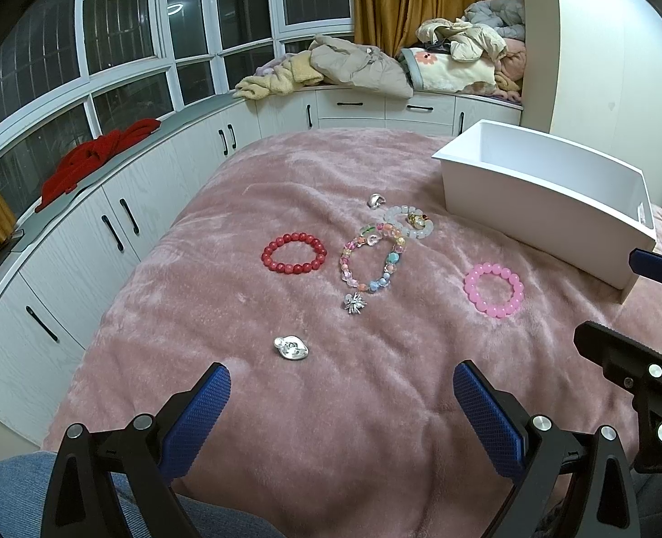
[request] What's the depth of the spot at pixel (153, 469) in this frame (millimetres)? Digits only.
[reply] 44
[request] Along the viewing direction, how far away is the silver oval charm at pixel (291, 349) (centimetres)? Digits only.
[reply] 22.3
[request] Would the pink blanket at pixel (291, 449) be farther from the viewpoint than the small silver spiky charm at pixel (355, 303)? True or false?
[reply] False
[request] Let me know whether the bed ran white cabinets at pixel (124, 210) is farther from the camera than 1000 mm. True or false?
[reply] False
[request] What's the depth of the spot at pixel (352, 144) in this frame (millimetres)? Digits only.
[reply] 475
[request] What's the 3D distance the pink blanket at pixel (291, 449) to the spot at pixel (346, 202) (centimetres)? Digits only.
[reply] 29.5
